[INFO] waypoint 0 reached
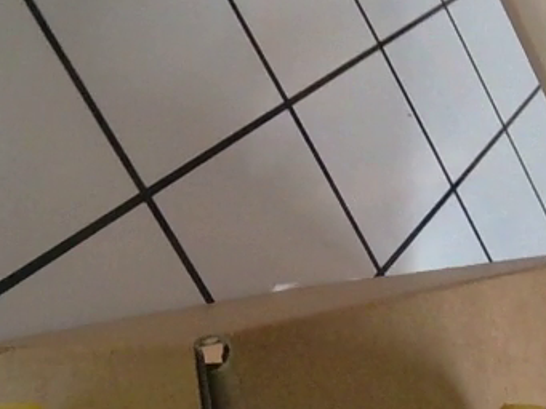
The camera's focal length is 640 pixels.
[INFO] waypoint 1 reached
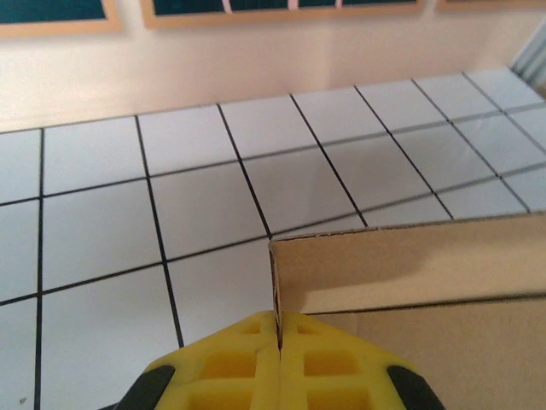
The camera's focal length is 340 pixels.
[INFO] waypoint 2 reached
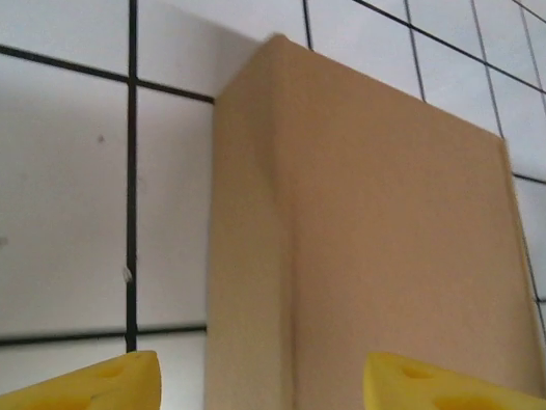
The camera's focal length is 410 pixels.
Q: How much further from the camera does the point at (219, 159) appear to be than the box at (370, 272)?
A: 0.024 m
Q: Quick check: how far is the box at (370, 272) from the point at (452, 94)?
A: 0.221 m
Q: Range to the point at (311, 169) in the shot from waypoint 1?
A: 0.382 m
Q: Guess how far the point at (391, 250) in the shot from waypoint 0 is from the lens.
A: 0.343 m
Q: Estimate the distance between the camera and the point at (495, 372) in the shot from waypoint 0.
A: 0.101 m
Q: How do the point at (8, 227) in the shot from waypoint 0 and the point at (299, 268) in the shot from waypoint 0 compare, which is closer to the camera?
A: the point at (8, 227) in the shot from waypoint 0
